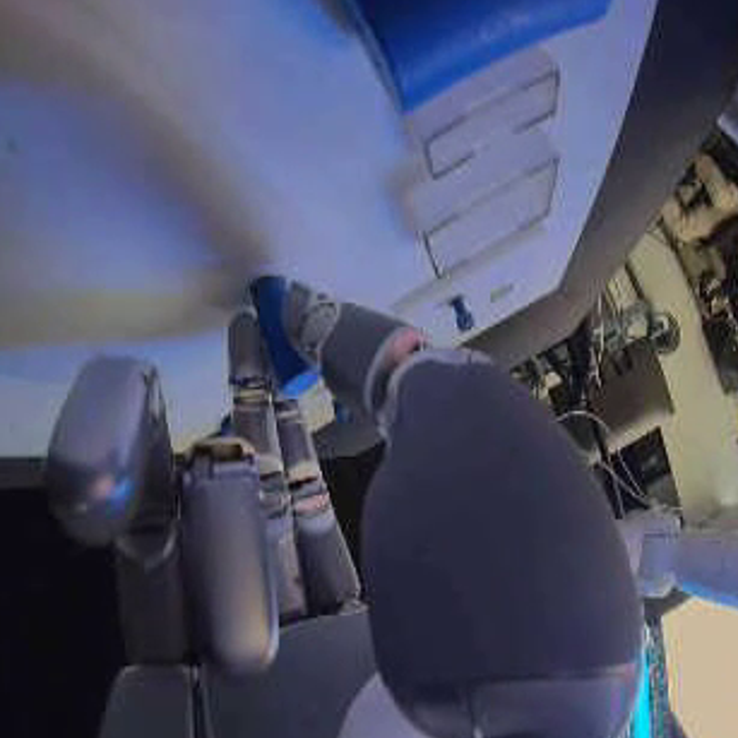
[request] Give me the range from the camera to pixel column 251, row 253.
a: 0.124 m
b: 0.082 m
[reply] a
[request] depth from camera for pixel column 145, row 227
a: 0.041 m
b: 0.090 m
c: 0.198 m
d: 0.019 m
[reply] b
[request] Distance of pixel column 465, row 323 from the lens?
a: 0.222 m
b: 0.143 m
c: 0.093 m
[reply] a
